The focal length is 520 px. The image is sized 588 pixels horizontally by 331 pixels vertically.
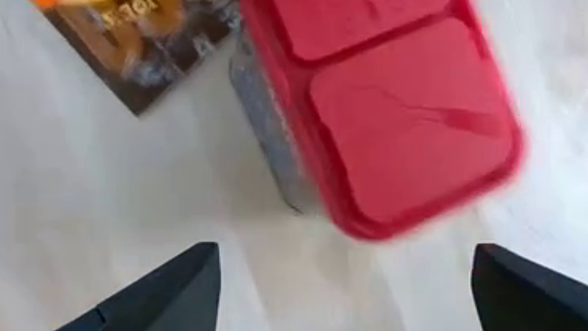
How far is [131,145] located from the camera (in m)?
0.18

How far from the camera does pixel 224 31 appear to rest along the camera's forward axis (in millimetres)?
184

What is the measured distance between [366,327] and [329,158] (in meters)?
0.10

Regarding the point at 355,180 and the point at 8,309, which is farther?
the point at 8,309

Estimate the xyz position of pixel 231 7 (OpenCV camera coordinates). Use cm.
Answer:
(-2.2, -5.6, 18.4)

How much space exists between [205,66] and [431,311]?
124mm

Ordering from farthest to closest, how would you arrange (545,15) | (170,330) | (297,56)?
(545,15) → (297,56) → (170,330)

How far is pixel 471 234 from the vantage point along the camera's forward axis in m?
0.20

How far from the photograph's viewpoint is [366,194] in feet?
0.36

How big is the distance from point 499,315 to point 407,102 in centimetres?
4.7

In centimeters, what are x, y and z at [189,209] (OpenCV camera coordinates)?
(-3.7, 1.6, 18.2)

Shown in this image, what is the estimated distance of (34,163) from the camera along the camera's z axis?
0.17 metres

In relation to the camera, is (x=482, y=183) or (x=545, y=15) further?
(x=545, y=15)

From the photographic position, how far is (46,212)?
0.573 ft

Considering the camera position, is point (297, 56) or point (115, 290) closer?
point (297, 56)

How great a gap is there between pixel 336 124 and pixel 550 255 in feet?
0.46

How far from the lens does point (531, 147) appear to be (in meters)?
0.20

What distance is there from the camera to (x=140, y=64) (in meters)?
0.18

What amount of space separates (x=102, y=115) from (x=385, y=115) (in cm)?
10.9

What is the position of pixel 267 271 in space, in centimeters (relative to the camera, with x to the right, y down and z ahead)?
(-0.9, 3.8, 18.6)

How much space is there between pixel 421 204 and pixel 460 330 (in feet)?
0.36

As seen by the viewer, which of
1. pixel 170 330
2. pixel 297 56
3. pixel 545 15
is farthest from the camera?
pixel 545 15

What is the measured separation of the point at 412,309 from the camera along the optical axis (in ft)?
0.64
